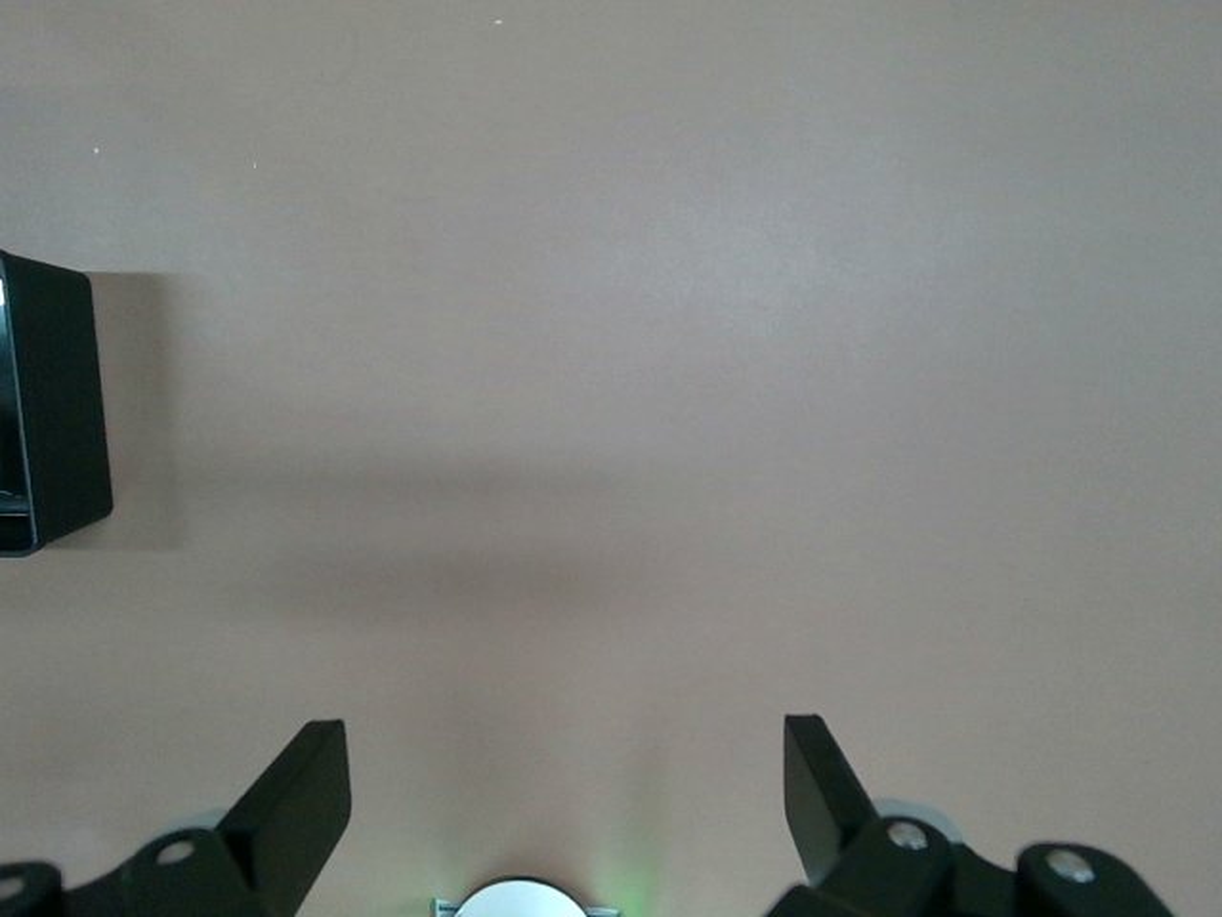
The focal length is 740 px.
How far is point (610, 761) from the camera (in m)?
0.70
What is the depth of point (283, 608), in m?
0.69
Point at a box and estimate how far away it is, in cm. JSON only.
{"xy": [48, 411], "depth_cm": 59.1}
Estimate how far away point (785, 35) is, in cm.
59.6
